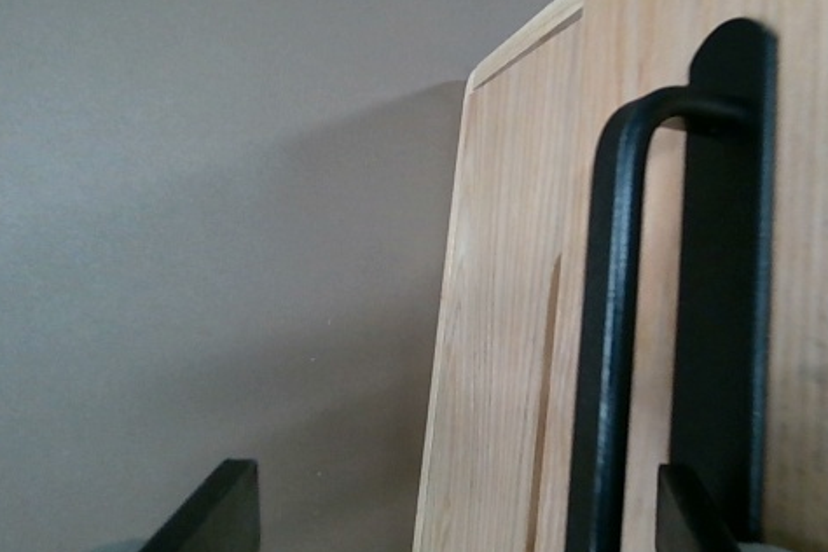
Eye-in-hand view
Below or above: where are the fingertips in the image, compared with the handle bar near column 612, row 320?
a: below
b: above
a
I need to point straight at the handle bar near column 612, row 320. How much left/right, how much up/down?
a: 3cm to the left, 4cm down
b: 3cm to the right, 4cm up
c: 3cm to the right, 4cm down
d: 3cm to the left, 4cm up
b
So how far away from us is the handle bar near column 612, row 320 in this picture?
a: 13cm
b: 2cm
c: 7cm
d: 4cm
a
